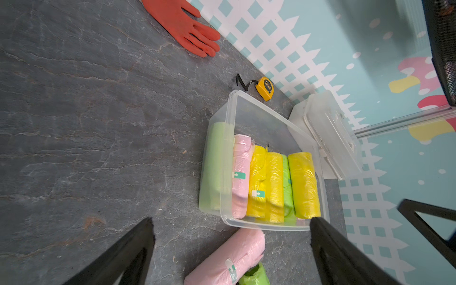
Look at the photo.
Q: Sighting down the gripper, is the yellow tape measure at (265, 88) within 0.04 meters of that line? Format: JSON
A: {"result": false}
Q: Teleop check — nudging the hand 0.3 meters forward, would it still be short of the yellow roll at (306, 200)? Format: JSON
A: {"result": false}
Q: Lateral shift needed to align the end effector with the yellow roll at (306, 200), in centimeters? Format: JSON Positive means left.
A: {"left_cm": -15.9}
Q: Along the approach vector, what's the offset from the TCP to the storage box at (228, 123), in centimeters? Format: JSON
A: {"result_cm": 15.7}
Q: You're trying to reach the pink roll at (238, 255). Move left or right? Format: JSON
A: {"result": "right"}
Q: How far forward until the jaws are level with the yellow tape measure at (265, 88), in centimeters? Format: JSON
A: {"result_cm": 41.1}
